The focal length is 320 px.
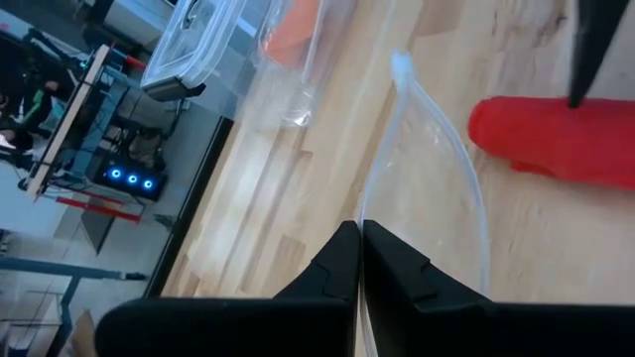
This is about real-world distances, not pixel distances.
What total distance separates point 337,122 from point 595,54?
248 millimetres

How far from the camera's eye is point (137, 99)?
3245mm

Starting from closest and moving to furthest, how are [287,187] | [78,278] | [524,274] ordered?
[524,274], [287,187], [78,278]

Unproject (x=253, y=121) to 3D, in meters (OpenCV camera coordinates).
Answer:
(-0.105, -0.095, 0.506)

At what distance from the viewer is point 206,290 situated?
1.400 ft

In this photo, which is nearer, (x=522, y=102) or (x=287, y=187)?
(x=522, y=102)

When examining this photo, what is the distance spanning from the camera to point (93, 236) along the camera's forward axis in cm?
332.5

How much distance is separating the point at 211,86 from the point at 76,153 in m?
3.129

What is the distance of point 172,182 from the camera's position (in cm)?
265.6

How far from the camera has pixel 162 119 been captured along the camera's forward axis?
337.7 centimetres

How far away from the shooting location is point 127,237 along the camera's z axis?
287.9 centimetres

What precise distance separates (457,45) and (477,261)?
0.198m

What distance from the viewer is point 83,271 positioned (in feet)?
6.966

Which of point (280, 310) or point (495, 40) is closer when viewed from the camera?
point (280, 310)

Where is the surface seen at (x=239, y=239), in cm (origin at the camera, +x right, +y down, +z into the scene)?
(-10.5, 7.6, 41.9)

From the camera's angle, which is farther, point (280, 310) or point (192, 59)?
point (192, 59)

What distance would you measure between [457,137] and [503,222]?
80 mm

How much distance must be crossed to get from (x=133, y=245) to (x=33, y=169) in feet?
3.074

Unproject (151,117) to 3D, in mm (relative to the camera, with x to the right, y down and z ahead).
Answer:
(-1784, -677, 3368)

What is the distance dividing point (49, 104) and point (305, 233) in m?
3.303

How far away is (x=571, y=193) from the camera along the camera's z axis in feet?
0.652

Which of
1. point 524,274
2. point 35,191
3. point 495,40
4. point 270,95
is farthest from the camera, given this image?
point 35,191

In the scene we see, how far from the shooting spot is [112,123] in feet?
10.278
